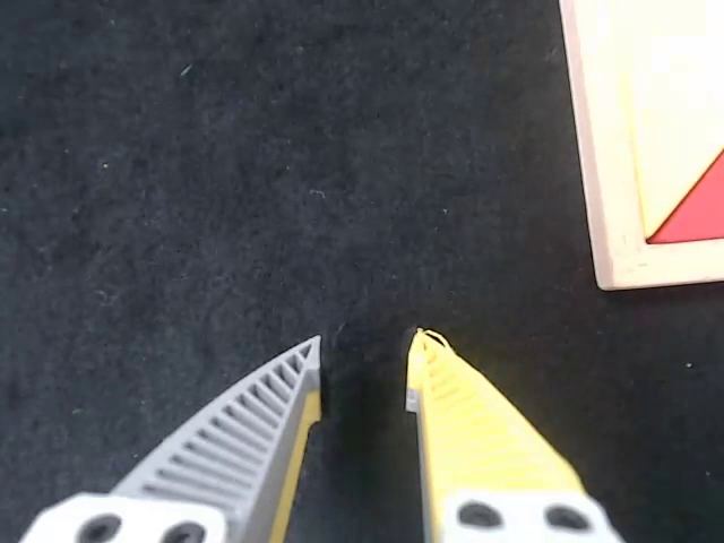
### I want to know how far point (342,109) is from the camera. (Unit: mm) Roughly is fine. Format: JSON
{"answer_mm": 139}

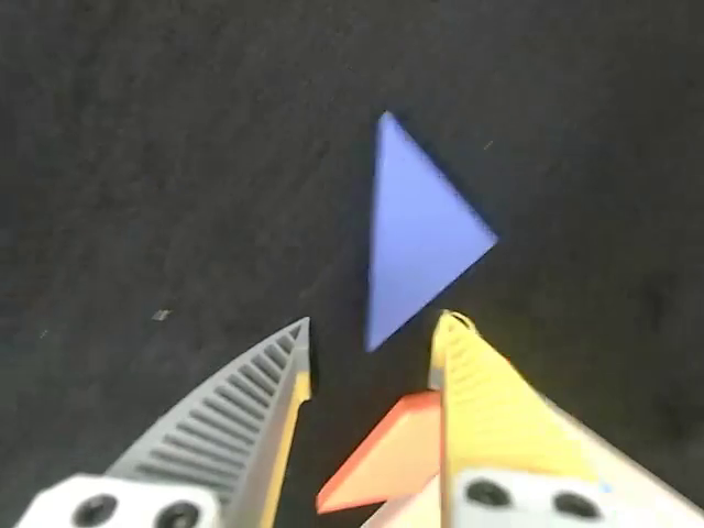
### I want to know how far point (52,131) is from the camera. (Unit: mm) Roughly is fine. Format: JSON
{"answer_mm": 123}

